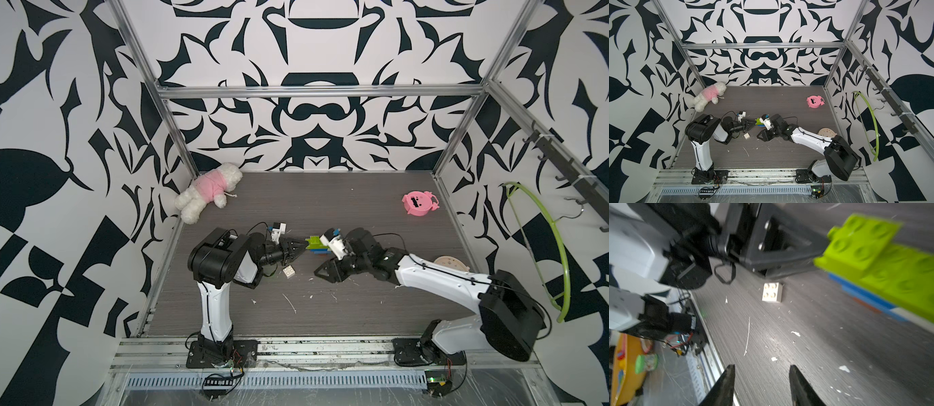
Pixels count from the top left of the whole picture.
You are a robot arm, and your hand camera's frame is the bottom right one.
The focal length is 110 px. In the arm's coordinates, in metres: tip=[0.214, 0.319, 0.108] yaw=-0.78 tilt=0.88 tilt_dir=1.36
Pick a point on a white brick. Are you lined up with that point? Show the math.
White brick: pixel (771, 292)
Spot straight below the gripper: (805, 354)
Offset right in the picture ~ -0.050 m
Offset up in the picture ~ 0.099 m
Picture right, in the arm's axes = (cos(yaw), sin(yaw)) = (cos(-0.78), sin(-0.78)) = (0.711, -0.703)
Picture up, in the arm's axes = (-sin(yaw), cos(yaw)) = (0.703, 0.711)
Move = offset right * picture right + offset up * picture up = -0.050 * (0.711, -0.703) + 0.099 * (0.703, 0.711) = (0.034, 0.106) m
New position = tip + move = (0.214, 0.319) + (0.034, 0.106) = (0.248, 0.425) m
Length of the move = sqrt(0.034**2 + 0.106**2) = 0.111 m
Lined up (within 0.02 m)? 0.111 >= 0.02, so no
